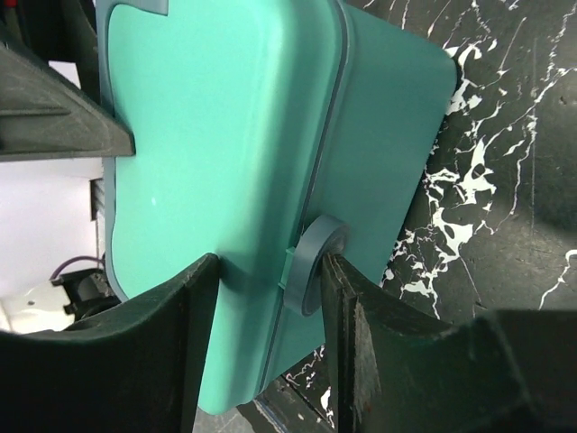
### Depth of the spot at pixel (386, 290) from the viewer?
about 27.7 cm

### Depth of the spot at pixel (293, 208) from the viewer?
about 14.1 cm

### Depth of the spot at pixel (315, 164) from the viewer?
about 13.8 cm

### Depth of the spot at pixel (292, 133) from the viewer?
about 12.4 cm

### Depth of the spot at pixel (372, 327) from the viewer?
about 7.0 cm

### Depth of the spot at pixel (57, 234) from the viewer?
about 70.9 cm

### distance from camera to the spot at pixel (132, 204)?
about 20.7 cm

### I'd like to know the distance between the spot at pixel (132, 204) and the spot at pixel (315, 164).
about 12.4 cm

